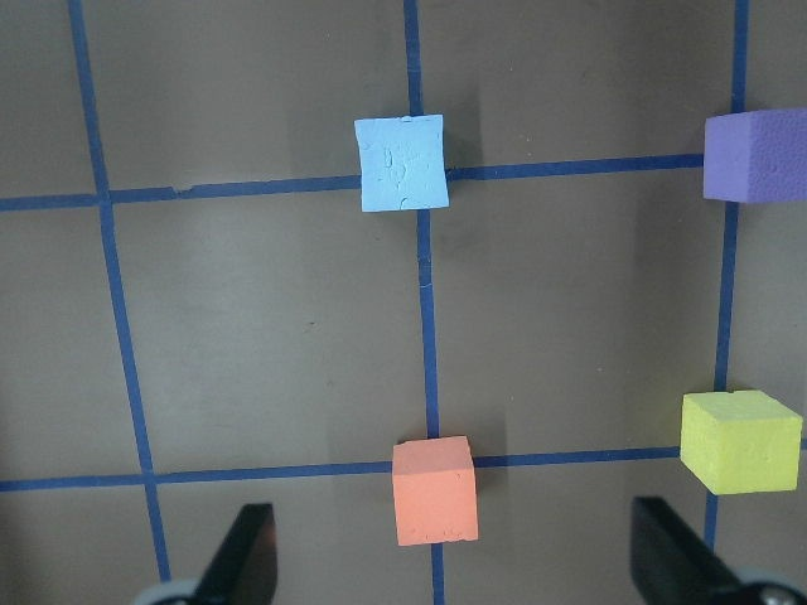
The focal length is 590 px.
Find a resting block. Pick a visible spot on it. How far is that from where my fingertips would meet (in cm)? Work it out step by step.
Where the fingertips would meet: at (449, 513), depth ≈ 16.0 cm
Resting block: at (740, 437), depth ≈ 42.4 cm
Ahead = object depth - fingertip depth = 42.4 - 16.0 = 26.4 cm
Right of the fingertips ≈ 23.1 cm
Down from the fingertips ≈ 4.1 cm
Distance = sqrt(ahead^2 + right^2 + down^2) = sqrt(26.4^2 + 23.1^2 + 4.1^2) = 35.3 cm
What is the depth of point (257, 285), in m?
0.465
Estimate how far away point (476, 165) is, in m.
0.444
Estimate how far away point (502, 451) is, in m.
0.493
